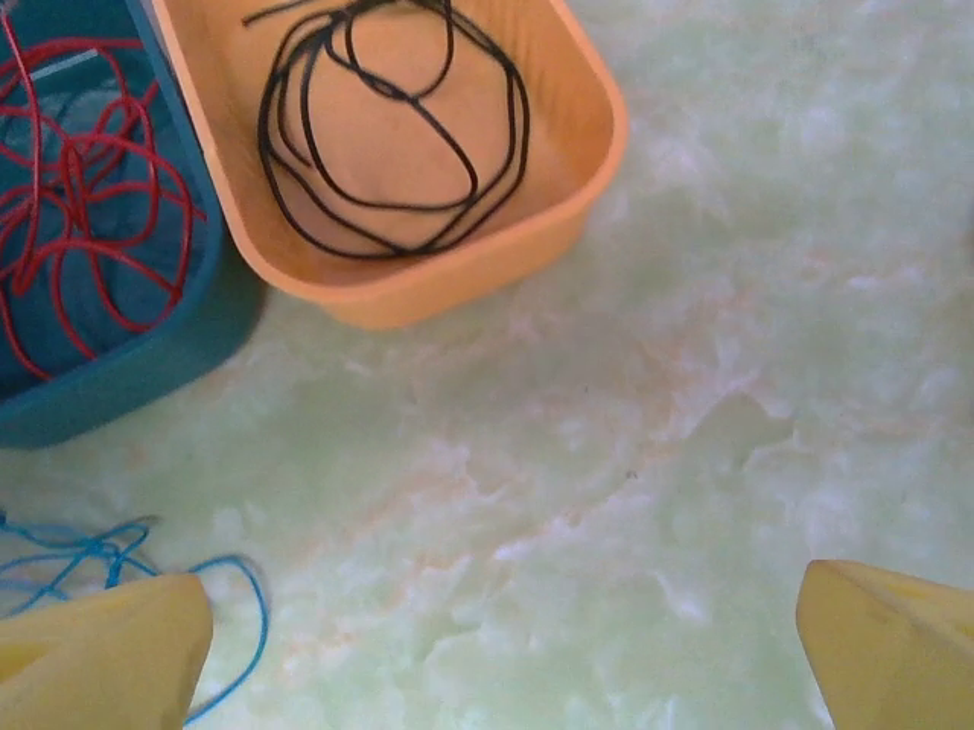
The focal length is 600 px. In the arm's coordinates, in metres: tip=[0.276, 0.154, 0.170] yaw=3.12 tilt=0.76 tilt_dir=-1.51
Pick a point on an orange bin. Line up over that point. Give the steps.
Orange bin: at (458, 291)
Where the gripper would land: (532, 579)
Offset right in the picture ≈ -0.025 m
Offset up in the picture ≈ 0.115 m
Picture right, in the arm's axes = (cos(yaw), sin(yaw)) = (cos(3.12), sin(3.12)) = (-1.000, 0.022)
Picture up, in the arm's axes = (-sin(yaw), cos(yaw)) = (-0.022, -1.000)
Move = offset right × picture right + offset up × picture up = -0.025 × (-1.000, 0.022) + 0.115 × (-0.022, -1.000) = (0.022, -0.116) m
New position = tip + move = (0.276, 0.154) + (0.022, -0.116) = (0.298, 0.038) m
Distance to move = √(0.022² + (-0.116)²) = 0.118 m
Lined up to begin with (within 0.02 m)? 0.118 ≥ 0.02, so no
